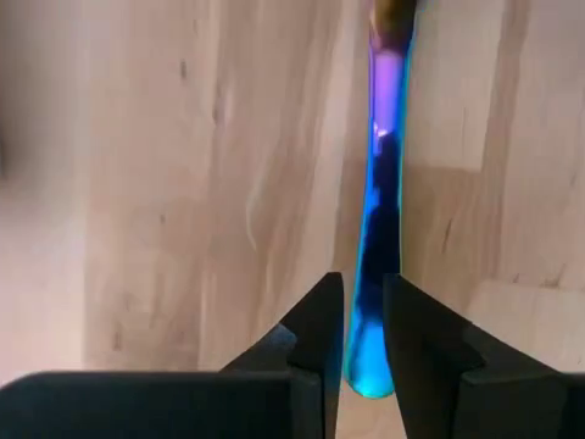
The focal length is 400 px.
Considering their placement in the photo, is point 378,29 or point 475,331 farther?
point 378,29

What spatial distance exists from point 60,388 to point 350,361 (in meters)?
0.10

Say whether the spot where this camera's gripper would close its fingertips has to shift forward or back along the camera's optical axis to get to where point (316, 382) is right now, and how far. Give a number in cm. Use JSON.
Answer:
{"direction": "back", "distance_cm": 5.4}

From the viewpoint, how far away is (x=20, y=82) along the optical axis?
14.3cm

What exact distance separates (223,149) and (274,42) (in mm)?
38

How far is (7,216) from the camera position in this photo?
0.490ft

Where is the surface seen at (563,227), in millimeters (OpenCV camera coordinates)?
(86, 2, 117)

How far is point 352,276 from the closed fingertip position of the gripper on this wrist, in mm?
23

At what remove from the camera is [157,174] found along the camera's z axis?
0.14m

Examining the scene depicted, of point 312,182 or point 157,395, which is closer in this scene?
point 157,395

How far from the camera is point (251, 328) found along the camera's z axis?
13.9 cm

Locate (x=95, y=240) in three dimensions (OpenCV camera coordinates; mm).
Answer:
(-69, 8, 145)

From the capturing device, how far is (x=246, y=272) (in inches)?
5.38

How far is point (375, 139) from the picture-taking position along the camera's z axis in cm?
12.1

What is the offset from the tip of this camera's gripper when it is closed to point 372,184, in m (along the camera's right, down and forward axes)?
(0.005, -0.031, 0.015)

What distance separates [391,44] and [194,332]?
11.6 centimetres

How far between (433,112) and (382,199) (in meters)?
0.03

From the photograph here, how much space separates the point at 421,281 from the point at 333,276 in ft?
0.13

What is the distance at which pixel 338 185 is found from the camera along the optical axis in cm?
12.8

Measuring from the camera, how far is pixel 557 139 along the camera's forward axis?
0.12 m

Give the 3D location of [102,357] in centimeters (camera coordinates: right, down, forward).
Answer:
(-6.9, 5.1, 15.0)

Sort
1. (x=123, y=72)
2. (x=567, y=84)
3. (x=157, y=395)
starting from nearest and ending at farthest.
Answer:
(x=157, y=395)
(x=567, y=84)
(x=123, y=72)

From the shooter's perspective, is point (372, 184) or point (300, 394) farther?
point (372, 184)

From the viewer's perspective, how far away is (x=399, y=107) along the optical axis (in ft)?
0.39

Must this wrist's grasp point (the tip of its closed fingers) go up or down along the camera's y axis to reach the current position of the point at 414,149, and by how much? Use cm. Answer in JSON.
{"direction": "up", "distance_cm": 4.2}

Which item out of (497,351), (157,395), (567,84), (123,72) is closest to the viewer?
(157,395)
